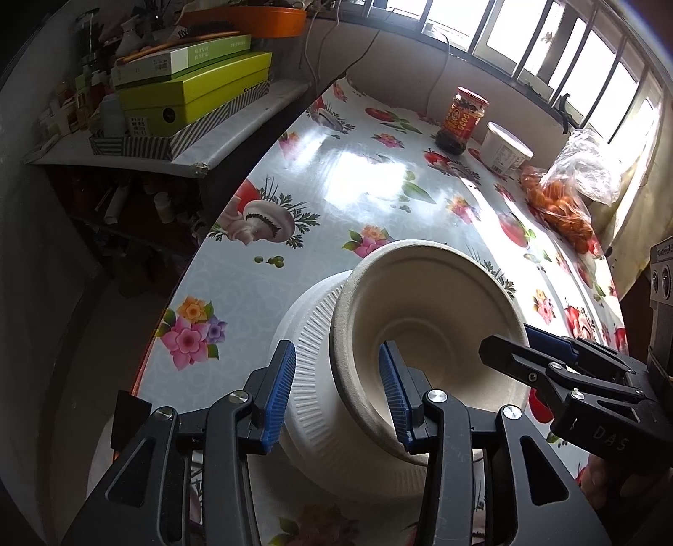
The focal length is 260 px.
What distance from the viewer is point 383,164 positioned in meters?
0.333

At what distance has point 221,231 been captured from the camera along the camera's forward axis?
0.211 metres

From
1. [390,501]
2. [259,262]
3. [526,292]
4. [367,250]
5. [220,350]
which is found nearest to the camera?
[390,501]

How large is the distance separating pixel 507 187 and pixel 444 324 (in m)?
0.439

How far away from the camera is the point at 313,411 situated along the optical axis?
0.138 m

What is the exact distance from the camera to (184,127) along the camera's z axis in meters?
0.268

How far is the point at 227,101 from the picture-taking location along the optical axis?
0.323 m

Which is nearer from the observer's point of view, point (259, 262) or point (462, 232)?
point (259, 262)

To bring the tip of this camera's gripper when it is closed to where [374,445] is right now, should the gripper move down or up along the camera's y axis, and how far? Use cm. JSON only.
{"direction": "down", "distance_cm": 6.9}

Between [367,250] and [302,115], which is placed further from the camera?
[302,115]

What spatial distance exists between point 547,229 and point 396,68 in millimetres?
512

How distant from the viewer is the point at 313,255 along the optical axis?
22.8 cm

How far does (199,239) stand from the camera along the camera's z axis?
516mm

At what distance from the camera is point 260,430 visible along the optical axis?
0.068 meters

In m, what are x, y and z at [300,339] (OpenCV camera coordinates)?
(-0.021, 0.036, 0.156)

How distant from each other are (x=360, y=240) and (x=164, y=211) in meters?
0.515

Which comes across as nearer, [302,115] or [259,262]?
[259,262]

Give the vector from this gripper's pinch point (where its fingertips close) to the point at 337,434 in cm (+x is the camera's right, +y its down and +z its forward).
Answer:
(0.2, 5.6, 0.5)

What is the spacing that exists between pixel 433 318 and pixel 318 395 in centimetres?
9.4

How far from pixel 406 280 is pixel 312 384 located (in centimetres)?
8.7

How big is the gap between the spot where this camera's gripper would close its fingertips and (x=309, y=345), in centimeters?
3.2

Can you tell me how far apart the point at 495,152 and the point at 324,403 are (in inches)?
21.56

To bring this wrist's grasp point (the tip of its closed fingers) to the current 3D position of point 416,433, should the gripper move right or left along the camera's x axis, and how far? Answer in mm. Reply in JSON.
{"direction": "right", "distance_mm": 24}

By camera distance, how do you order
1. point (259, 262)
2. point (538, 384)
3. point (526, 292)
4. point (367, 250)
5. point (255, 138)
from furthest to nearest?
point (255, 138)
point (526, 292)
point (367, 250)
point (259, 262)
point (538, 384)

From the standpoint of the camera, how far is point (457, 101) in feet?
1.131

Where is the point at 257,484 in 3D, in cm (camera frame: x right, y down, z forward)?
(-5.0, 13.2, 12.5)

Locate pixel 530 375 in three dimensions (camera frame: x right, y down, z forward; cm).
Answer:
(10.0, 4.7, 9.7)
